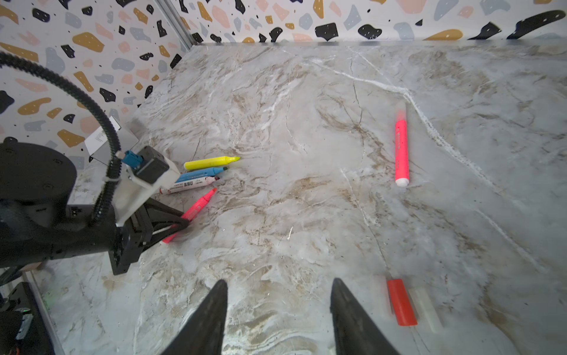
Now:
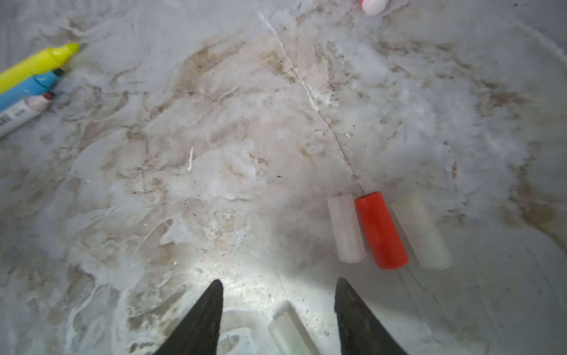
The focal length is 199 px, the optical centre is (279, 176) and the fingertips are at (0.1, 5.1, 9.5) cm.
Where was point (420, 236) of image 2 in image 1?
[425, 311]
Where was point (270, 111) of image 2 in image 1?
[340, 218]
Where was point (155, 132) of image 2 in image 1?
[271, 213]
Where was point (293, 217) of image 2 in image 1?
[348, 283]
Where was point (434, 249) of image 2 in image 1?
[432, 321]
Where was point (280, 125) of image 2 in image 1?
[346, 228]
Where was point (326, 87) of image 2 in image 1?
[374, 214]
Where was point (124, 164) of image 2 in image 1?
[248, 225]
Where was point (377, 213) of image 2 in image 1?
[399, 291]
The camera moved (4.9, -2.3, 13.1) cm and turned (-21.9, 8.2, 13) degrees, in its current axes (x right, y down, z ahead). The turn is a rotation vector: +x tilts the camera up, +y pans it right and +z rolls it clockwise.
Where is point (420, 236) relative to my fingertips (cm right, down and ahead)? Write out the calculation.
In image 1: (425, 311)
Lens distortion: small, but non-square pixels can throw off triangulation
Depth ≈ 11.0 cm
Right of the camera ≈ 7.8 cm
Down from the camera ≈ 3.1 cm
From the fingertips = (right, down, depth) − fingertips = (7.8, 3.1, 11.0) − (0.1, 5.1, 9.5) = (7.7, -2.0, 1.5) cm
Would the fingertips close on that exact spot? no
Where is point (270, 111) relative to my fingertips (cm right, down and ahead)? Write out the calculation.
In image 1: (340, 218)
Lens distortion: small
With the camera's turn undone = (340, 218) rotated by (21.9, -8.2, -13) degrees = (309, 130)
Parallax in x = 309 − 270 = 39 px
Pixels from centre = 309 − 279 = 30 px
Depth = (focal length × move right − pixels from centre × move ahead) ÷ parallax = (199 × 4.9 − 30 × 13.1) ÷ 39 = (975.1 − 393) ÷ 39 = 582.1 ÷ 39 = 14.9 cm
Right of the camera ≈ -0.7 cm
Down from the camera ≈ -4.5 cm
From the fingertips = (right, down, depth) − fingertips = (-0.7, -4.5, 14.9) − (0.1, 5.1, 9.5) = (-0.8, -9.6, 5.4) cm
Would the fingertips close on that exact spot? no
